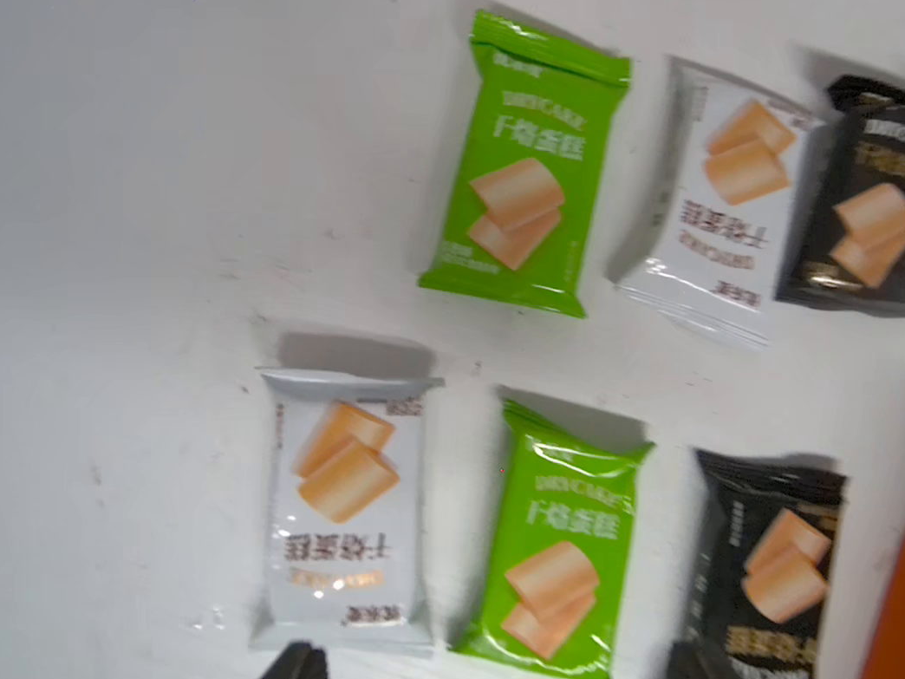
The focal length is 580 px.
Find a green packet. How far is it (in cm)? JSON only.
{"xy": [531, 166], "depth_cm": 18.2}
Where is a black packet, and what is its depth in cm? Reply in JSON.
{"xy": [889, 147], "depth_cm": 19.5}
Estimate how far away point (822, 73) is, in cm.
21.3
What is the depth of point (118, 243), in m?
0.182
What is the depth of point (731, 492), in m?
0.189
